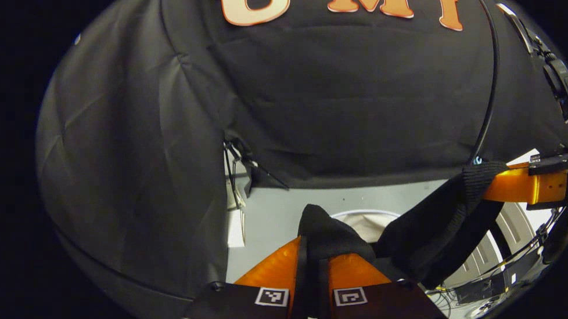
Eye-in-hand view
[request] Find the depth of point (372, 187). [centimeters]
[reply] Around 103.2 cm.
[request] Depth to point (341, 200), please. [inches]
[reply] Around 39.6 in.
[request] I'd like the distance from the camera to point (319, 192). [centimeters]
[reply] Around 107.2 cm.
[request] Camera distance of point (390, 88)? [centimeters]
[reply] Around 66.4 cm.
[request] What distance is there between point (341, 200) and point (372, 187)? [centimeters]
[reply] Around 22.4 cm.
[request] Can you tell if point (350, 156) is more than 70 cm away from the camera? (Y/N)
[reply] Y.
